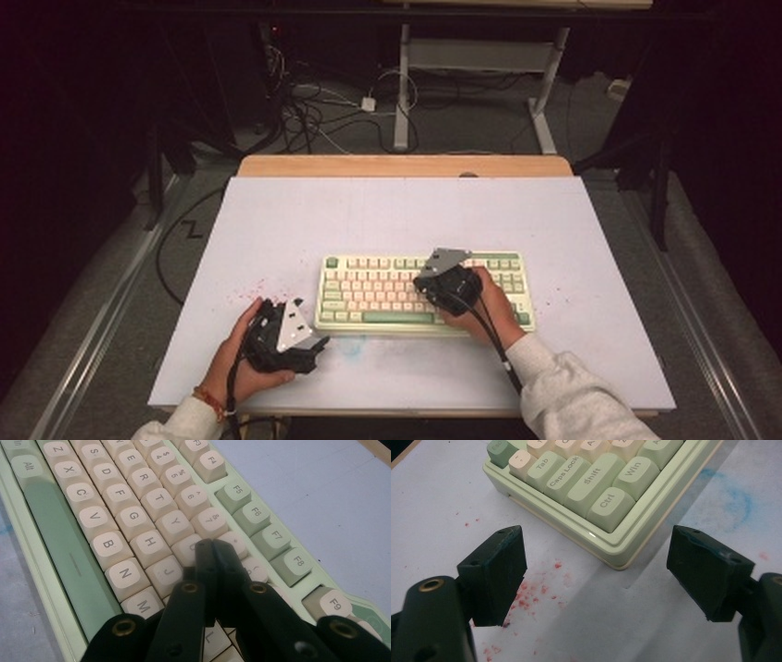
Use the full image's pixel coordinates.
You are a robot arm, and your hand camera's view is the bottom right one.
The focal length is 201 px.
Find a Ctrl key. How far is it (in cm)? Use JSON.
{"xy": [610, 503], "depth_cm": 10.4}
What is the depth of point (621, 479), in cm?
10.8
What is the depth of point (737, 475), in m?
0.118
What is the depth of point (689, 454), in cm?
11.1
